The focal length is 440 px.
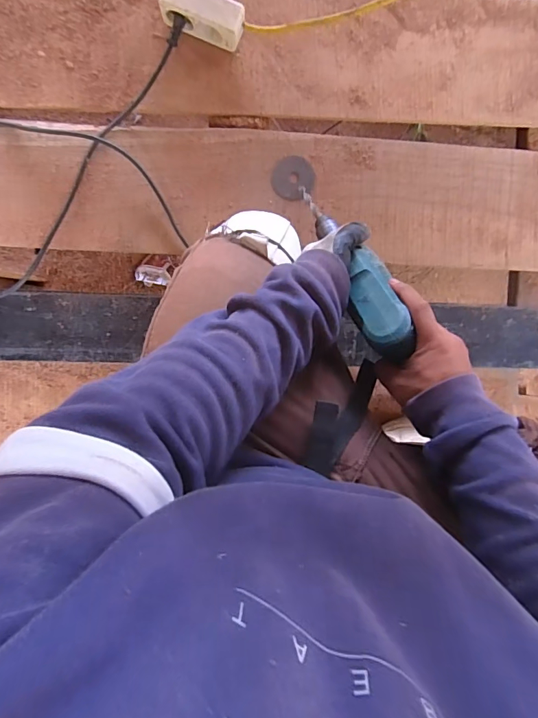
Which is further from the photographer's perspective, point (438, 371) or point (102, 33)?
point (102, 33)

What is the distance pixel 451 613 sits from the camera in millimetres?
259

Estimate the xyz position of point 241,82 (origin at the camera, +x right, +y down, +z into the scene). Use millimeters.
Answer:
(-40, -402, 593)

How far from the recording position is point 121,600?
6.59 inches

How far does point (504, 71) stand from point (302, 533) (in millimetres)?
751

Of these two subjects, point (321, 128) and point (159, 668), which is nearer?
point (159, 668)

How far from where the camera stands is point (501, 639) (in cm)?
25.4

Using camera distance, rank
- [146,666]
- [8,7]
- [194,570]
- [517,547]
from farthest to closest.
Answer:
[8,7] → [517,547] → [194,570] → [146,666]

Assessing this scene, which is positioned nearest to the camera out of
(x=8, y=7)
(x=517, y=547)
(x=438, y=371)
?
(x=517, y=547)

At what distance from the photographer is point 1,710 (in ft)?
0.41

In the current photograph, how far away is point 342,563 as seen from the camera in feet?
0.86

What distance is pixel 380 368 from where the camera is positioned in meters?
0.47

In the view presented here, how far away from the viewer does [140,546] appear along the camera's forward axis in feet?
0.63

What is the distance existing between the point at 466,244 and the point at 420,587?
0.55 m

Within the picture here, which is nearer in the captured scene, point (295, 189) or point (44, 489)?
point (44, 489)

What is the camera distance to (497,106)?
64.3 cm

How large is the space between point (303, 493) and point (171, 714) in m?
0.14

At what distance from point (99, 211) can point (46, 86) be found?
0.19 metres

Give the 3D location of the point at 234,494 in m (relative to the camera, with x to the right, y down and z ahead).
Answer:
(-0.020, 0.075, 0.258)

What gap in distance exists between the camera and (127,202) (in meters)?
0.60

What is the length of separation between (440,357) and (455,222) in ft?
1.10

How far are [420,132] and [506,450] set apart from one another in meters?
1.46

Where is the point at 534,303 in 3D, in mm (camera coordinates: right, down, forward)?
(435, -95, 722)
